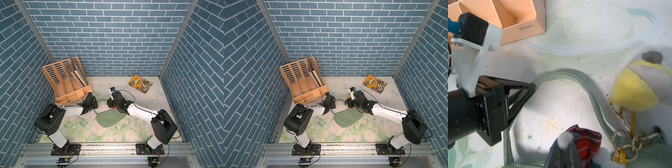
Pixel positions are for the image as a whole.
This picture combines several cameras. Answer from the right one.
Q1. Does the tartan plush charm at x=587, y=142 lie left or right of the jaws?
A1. right

